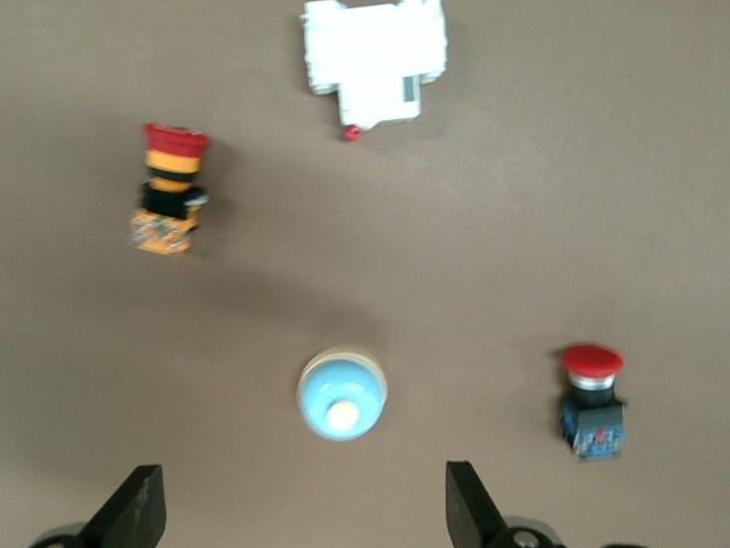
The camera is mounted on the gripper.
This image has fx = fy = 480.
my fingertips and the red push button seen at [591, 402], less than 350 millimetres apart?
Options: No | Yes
Yes
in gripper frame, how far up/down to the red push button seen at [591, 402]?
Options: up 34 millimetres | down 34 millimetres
down 34 millimetres
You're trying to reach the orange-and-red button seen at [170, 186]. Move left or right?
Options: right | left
left
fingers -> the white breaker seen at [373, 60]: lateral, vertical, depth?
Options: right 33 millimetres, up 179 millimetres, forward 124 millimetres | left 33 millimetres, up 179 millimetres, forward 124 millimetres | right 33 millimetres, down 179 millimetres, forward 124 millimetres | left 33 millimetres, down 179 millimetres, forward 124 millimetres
right 33 millimetres, up 179 millimetres, forward 124 millimetres
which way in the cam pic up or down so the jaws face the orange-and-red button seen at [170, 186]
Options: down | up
up
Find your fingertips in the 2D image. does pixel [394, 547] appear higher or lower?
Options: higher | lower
lower
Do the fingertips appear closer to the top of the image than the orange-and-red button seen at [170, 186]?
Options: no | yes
no
